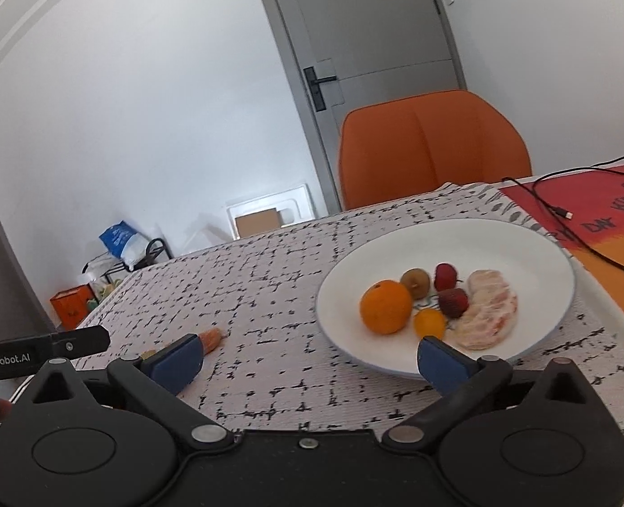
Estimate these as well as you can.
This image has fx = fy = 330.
(1) What distance separates the point at (241, 358) from the camera?
Solution: around 28.4 cm
(2) Please give distance of the point at (69, 304) from the point at (482, 165).
Solution: around 263.6 cm
(3) For this image, determine the depth of the point at (381, 232).
Solution: around 42.1 cm
(4) What's the distance from my viewpoint to the point at (482, 165)?
Solution: around 72.2 cm
(5) Judging from the image, how far is the point at (241, 358) from the point at (171, 396)?
Solution: around 22.7 cm
(6) the point at (69, 304) or the point at (247, 360) nearer to camera
Solution: the point at (247, 360)
